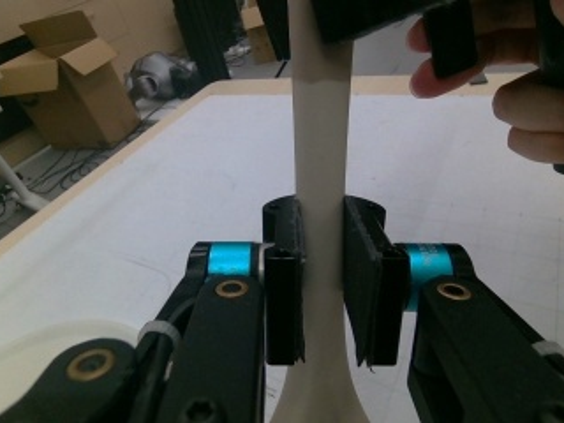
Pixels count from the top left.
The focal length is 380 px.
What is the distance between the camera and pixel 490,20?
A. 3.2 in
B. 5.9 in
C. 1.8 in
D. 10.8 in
B
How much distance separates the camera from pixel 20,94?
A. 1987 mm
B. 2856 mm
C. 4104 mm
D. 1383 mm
A
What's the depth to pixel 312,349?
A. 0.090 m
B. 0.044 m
A
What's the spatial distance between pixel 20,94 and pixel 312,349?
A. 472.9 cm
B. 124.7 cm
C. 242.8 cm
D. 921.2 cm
C
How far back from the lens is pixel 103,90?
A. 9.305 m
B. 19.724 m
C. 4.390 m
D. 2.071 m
D
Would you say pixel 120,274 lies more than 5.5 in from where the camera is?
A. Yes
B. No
A
